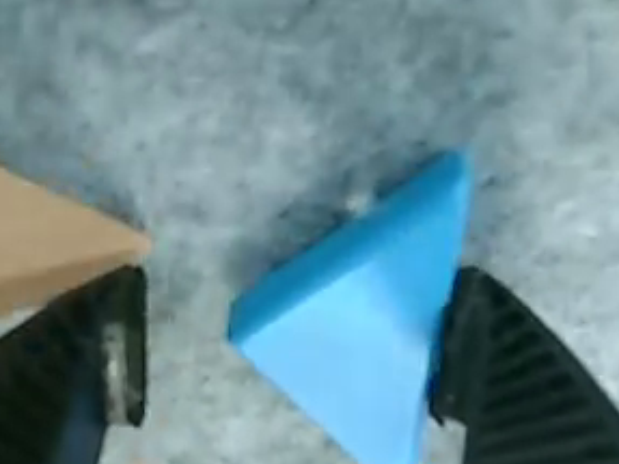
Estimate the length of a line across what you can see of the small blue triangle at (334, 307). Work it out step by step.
Actual size ≈ 2.3 cm
Edge pixels: (245, 290), (440, 329)
Apparent size = √((440 − 245)² + (329 − 290)²) = 199 px
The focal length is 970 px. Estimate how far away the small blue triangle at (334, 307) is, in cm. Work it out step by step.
Depth = focal length × actual size ÷ apparent size = 970 × 2.3 ÷ 199 = 11.2 cm
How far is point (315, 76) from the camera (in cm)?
10.7
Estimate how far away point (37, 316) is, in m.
0.111
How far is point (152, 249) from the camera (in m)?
0.118
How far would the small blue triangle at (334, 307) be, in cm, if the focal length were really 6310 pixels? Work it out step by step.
Depth = focal length × actual size ÷ apparent size = 6310 × 2.3 ÷ 199 = 72.9 cm
